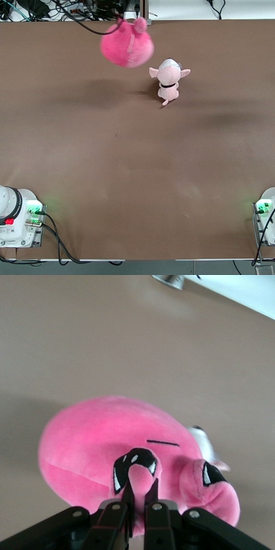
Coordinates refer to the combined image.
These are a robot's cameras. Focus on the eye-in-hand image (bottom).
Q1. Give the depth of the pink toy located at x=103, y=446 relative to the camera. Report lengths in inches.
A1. 7.7 inches

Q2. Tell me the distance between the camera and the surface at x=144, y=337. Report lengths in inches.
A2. 21.7 inches

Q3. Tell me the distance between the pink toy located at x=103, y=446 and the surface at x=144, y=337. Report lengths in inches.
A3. 16.5 inches

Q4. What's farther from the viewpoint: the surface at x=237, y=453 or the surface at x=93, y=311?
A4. the surface at x=237, y=453

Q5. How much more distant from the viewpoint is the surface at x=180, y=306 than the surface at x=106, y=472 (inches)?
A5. 14.9 inches

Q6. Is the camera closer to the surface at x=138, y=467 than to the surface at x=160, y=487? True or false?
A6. true

